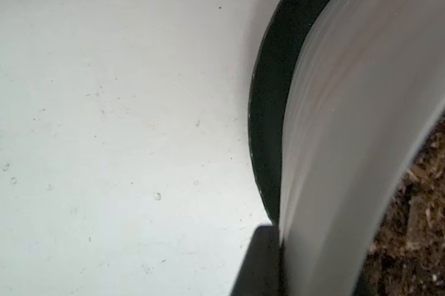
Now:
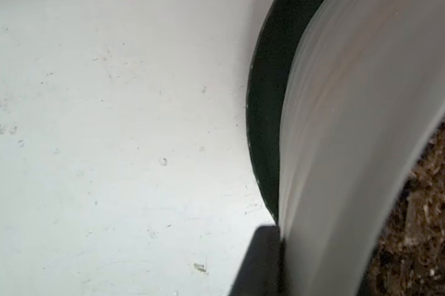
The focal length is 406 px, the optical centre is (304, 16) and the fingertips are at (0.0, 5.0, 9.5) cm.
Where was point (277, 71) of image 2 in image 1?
[276, 88]
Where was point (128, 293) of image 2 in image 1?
out of view
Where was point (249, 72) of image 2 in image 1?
[246, 102]
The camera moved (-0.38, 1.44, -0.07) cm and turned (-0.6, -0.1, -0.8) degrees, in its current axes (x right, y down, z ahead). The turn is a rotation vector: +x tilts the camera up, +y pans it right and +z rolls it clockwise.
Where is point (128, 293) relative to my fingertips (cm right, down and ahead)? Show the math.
Match in image 1: out of view, so can't triangulate
Depth ≈ 23.9 cm
Right of the camera ≈ -10.3 cm
Down from the camera ≈ 15.4 cm
From the fingertips = (right, down, depth) - fingertips = (-10.3, 15.4, 23.9) - (0.0, 5.0, 9.5) = (-10.3, 10.4, 14.4) cm
Would the fingertips close on that exact spot? no
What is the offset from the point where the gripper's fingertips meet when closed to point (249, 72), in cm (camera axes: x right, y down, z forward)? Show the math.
Match in image 1: (246, 102)
Lens distortion: small
Corrected for the turn = (246, 102) rotated by (0.6, 0.1, 0.8) degrees = (246, 97)
Disparity in y = 97 - 72 = 25 px
Pixels from centre = 97 - 16 = 81 px
Depth = (focal length * move down - pixels from centre * move ahead) / disparity = (406 * 1.44 - 81 * (-0.07)) / 25 = (584.64 - (-5.67)) / 25 = 590.31 / 25 = 23.6 cm
Right of the camera ≈ -3.2 cm
Down from the camera ≈ 3.1 cm
From the fingertips = (right, down, depth) - fingertips = (-3.2, 3.1, 23.6) - (0.0, 5.0, 9.5) = (-3.2, -1.9, 14.1) cm
Would the fingertips close on that exact spot? no
